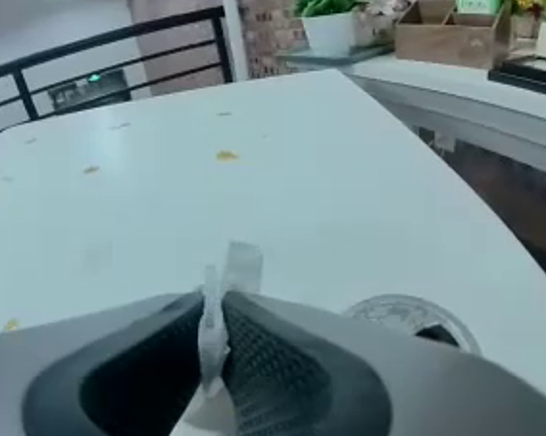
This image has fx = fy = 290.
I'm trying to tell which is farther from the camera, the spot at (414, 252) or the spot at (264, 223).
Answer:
spot at (264, 223)
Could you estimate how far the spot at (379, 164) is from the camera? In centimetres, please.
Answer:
22.4
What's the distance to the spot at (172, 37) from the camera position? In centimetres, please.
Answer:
293.0
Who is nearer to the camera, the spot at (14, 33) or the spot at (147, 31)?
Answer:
spot at (147, 31)
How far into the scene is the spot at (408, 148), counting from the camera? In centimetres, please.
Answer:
23.7
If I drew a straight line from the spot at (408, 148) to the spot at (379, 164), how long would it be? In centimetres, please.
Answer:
3.8
